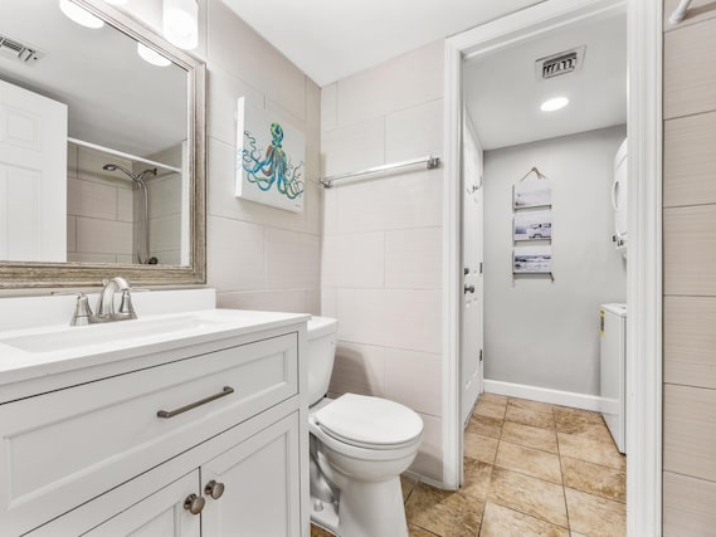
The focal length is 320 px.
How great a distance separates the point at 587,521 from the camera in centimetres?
137

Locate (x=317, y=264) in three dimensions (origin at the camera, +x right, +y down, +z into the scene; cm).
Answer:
(-24, -2, 190)

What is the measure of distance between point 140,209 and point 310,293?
0.96m

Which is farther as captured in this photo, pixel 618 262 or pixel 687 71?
pixel 618 262

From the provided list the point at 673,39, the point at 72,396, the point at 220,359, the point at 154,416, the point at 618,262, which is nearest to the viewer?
the point at 72,396

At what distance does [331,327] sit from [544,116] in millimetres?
2121

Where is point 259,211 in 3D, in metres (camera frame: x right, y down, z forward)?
(-0.47, -0.27, 1.51)

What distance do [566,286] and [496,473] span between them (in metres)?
1.59

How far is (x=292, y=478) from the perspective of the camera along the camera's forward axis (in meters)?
0.94

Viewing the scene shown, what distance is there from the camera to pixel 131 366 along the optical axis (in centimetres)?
57

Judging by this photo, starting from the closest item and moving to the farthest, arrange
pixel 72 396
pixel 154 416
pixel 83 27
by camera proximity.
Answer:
pixel 72 396 → pixel 154 416 → pixel 83 27

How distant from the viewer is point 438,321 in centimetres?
157

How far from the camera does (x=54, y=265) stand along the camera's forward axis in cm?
88

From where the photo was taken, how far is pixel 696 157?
1.10 m

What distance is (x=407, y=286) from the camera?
1654 millimetres

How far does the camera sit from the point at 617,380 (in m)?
1.87

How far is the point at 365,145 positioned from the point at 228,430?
5.01 feet

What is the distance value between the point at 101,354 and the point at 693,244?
64.5 inches

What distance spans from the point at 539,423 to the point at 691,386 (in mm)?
1341

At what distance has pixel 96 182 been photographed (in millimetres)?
979

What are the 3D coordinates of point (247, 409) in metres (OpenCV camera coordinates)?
(-0.28, 0.35, 0.80)

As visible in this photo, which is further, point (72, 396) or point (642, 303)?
point (642, 303)

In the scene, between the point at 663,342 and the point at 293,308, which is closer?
the point at 663,342
